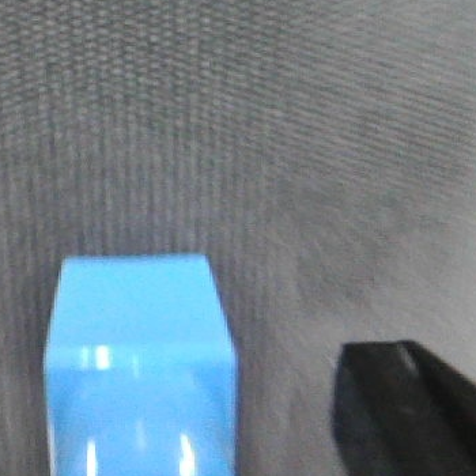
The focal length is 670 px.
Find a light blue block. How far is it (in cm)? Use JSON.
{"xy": [139, 358], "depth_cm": 10.2}
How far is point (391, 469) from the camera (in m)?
0.08
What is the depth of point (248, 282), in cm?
14.5
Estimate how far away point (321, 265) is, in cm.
14.4
